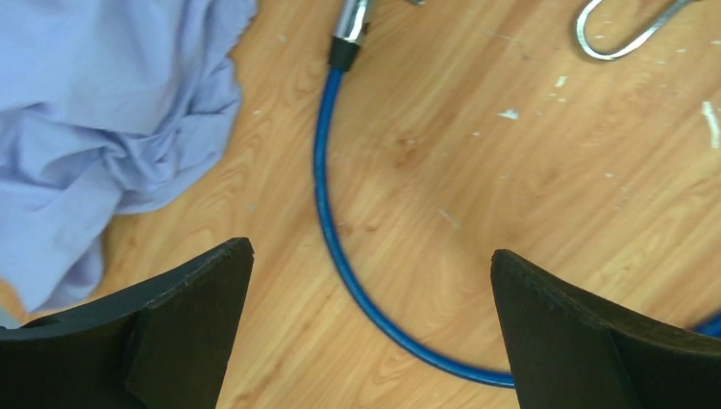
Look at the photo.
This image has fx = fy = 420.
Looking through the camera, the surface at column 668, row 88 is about 28 centimeters away.
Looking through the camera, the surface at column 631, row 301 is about 32 centimeters away.
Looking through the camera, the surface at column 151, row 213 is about 40 centimeters away.
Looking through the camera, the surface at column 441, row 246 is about 35 centimeters away.
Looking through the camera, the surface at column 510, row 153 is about 32 centimeters away.
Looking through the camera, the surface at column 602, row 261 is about 32 centimeters away.
